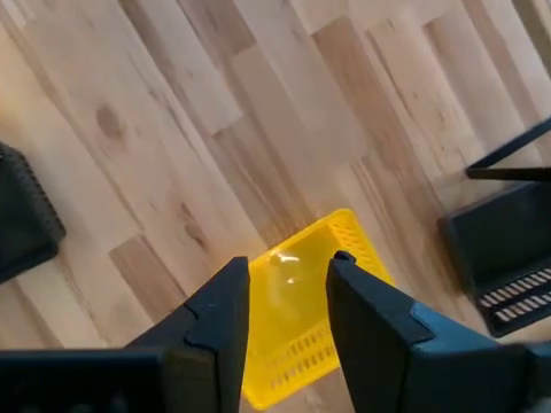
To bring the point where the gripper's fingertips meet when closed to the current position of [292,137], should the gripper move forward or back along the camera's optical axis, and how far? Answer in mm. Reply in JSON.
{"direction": "forward", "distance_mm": 236}

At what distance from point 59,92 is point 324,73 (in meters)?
0.240

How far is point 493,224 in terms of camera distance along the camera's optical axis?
0.357 m

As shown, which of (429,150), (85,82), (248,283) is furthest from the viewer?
(429,150)

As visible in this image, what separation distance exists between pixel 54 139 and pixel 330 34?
0.268 meters

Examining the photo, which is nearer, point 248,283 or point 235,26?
point 248,283

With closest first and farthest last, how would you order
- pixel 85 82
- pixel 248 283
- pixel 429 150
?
pixel 248 283, pixel 85 82, pixel 429 150

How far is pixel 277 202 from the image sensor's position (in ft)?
1.151

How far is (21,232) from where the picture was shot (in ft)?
1.082

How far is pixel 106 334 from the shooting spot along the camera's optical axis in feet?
1.139

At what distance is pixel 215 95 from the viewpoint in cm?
33.5

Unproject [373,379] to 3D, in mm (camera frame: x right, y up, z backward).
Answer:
(20, -35, -75)

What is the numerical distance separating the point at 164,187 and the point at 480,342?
31.1 centimetres

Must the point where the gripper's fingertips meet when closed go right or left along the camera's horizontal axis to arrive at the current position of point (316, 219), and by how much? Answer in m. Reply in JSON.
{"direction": "right", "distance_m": 0.034}

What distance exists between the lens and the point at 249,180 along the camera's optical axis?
34.6cm

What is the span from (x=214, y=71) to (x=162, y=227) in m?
0.150

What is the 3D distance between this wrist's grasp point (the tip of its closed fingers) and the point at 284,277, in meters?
0.253

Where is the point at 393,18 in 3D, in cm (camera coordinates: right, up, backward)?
(10.6, 17.1, -34.4)

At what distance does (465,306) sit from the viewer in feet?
1.239

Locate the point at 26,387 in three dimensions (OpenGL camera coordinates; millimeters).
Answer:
(-24, -17, -34)

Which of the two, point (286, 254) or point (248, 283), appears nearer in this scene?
point (248, 283)

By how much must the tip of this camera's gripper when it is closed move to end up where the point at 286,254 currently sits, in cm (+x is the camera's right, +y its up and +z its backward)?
(0.6, -2.6, -24.5)

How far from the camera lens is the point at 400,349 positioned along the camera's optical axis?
0.212ft

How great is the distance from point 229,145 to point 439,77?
0.673 feet

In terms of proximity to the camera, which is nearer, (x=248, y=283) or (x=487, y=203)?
(x=248, y=283)

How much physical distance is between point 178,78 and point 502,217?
1.066 feet

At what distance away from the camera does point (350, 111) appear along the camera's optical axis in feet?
1.144
